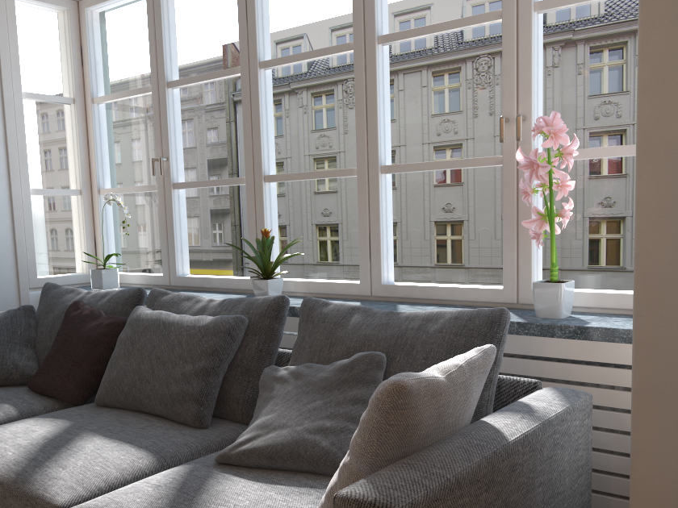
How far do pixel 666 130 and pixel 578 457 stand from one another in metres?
0.93

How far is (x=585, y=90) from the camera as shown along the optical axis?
179 ft

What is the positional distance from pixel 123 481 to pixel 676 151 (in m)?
1.73

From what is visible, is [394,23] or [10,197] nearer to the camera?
[10,197]

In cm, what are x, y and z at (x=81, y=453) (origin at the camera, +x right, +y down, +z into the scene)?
(-83, 64, 229)

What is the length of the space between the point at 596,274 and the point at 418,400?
5651 cm

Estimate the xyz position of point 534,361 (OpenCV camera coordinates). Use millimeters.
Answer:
(646, 355, 2318)

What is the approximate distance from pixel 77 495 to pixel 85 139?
2.83 meters

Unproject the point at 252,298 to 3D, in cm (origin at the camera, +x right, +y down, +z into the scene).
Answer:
(-34, 18, 281)

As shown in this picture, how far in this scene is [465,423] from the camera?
174 centimetres

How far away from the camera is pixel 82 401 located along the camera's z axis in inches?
117

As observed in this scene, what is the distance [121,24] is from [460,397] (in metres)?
30.6

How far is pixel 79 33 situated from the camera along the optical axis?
4353mm

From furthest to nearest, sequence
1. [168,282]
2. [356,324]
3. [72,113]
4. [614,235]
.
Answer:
1. [614,235]
2. [72,113]
3. [168,282]
4. [356,324]

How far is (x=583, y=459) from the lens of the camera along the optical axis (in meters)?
1.95

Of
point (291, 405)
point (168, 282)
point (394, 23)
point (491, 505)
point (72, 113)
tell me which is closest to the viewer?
point (491, 505)

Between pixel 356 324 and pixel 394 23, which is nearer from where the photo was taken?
pixel 356 324

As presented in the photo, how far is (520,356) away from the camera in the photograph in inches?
106

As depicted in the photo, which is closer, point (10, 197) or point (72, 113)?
point (10, 197)

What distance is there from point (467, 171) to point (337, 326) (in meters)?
59.1

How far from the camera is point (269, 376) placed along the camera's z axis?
2.39 metres

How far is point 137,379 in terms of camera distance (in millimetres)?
2748

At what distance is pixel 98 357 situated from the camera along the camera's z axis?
3.02m
